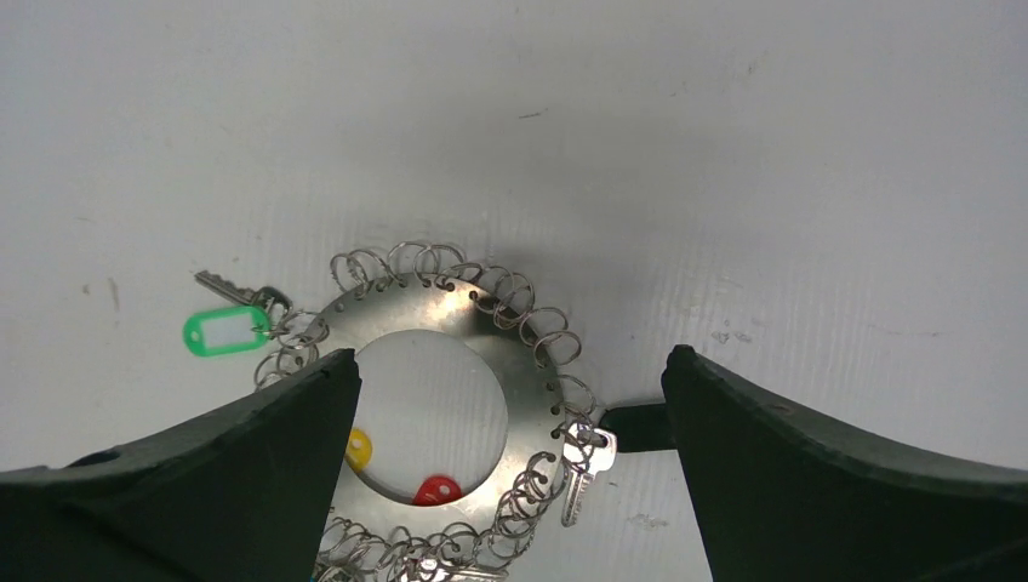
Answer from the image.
The answer for where the green-tagged key near (223, 330) is vertically in the image relative to the red key near (440, 490) is up.
Left/right direction to push the green-tagged key near (223, 330) to the red key near (440, 490): right.
